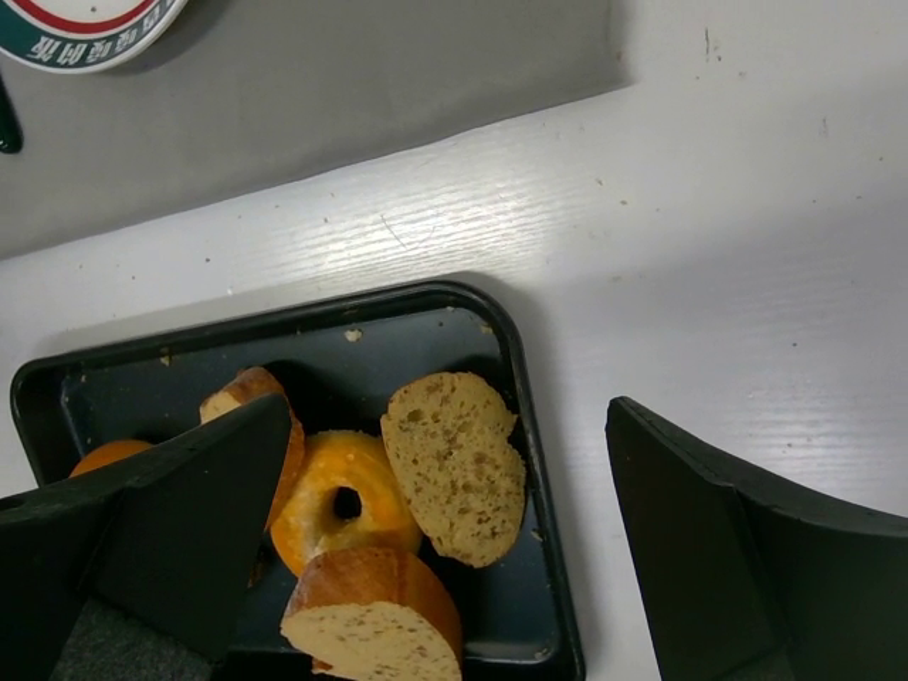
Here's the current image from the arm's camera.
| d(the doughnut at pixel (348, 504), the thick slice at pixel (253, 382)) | 84 mm. |
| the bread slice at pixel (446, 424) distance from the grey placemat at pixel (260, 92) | 183 mm. |
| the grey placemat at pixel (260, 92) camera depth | 268 mm. |
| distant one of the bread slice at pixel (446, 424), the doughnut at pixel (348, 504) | The doughnut. |
